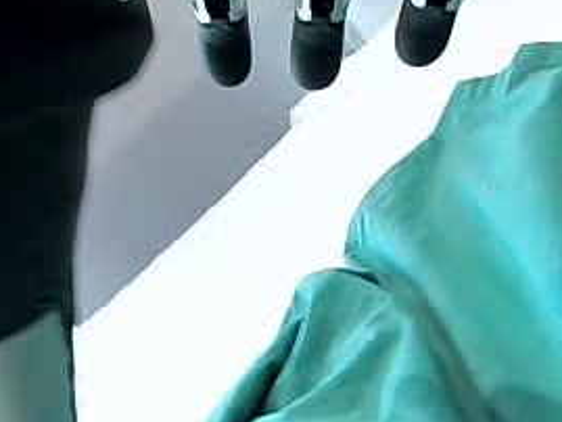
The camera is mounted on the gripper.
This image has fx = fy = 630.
The spot at pixel column 51, row 347 sits 6.7 centimeters from the camera.
Measured from the camera, the spot at pixel column 61, row 97 is 5.6 centimeters away.
The camera's distance to the spot at pixel column 514, row 88 comes out to 31.3 centimeters.
In the depth comparison of the spot at pixel column 318, row 55 and the spot at pixel column 301, row 320, the closer one is the spot at pixel column 318, row 55.
The direct distance between the spot at pixel column 318, row 55 and the spot at pixel column 301, row 320 works out to 16.4 centimeters.
The camera is separated from the spot at pixel column 26, row 416 by 6.7 centimeters.
The camera is separated from the spot at pixel column 59, row 278 by 6.5 centimeters.
